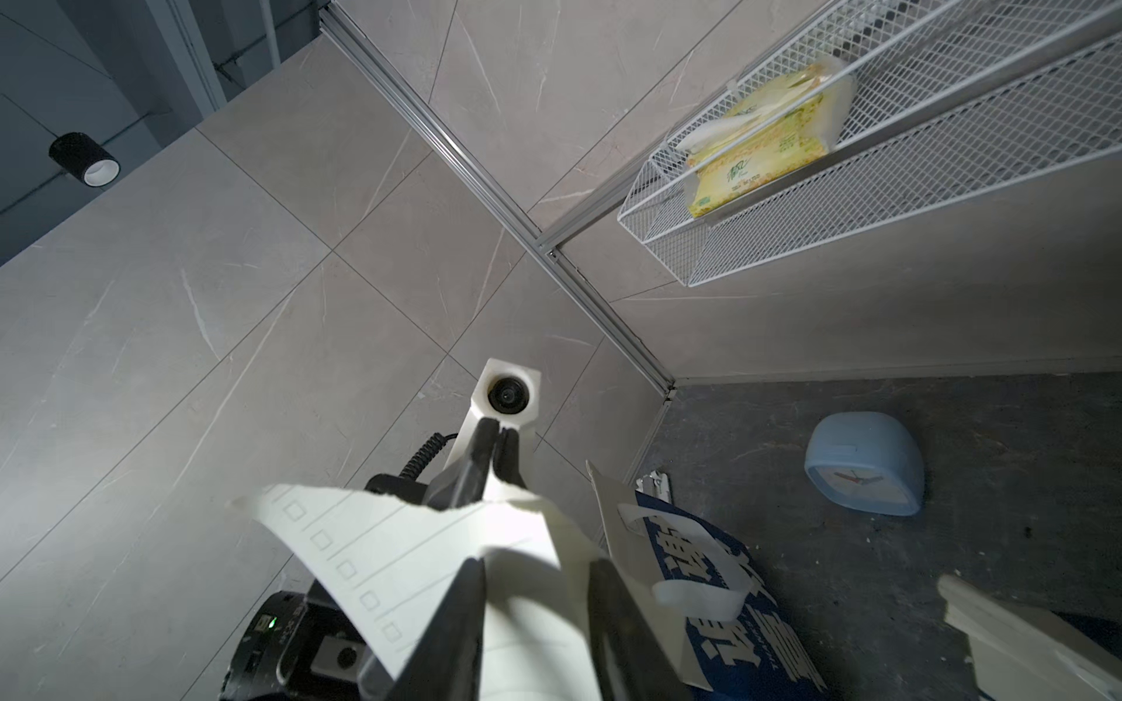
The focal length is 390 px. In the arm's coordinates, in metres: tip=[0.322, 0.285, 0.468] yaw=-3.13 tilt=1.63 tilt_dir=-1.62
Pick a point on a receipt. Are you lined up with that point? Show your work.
Receipt: at (389, 547)
Where the gripper would land if it went straight down: (543, 575)
Error right in the picture ≈ -0.019 m
Error up in the picture ≈ -0.002 m
Picture right, in the arm's axes = (cos(yaw), sin(yaw)) = (cos(-3.13), sin(-3.13)) = (-1.000, -0.012)
Picture up, in the arm's axes = (-sin(yaw), cos(yaw)) = (0.012, -1.000)
Move = error right · picture right + error up · picture up = -0.019 · (-1.000, -0.012) + (-0.002) · (0.012, -1.000) = (0.019, 0.002) m
Goal = tip + move = (0.322, 0.285) + (0.019, 0.002) = (0.341, 0.287) m
Length of the move = √(0.019² + 0.002²) = 0.019 m
Lined up (within 0.02 m)? 0.019 < 0.02, so yes
